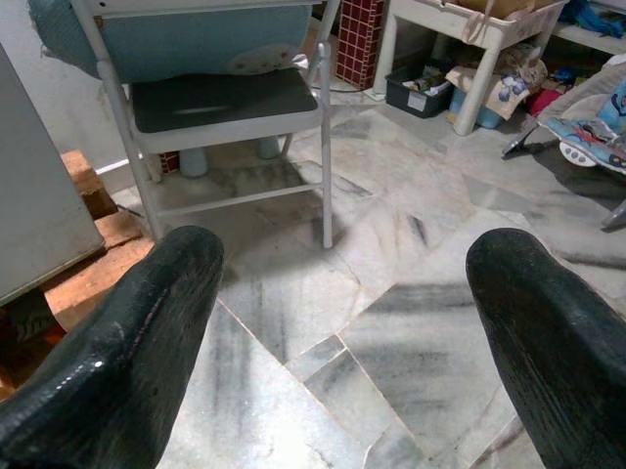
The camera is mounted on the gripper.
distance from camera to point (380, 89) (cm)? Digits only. 156.9
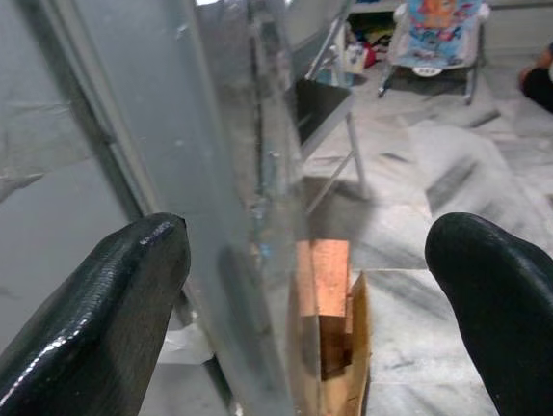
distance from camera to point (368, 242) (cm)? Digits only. 111.2
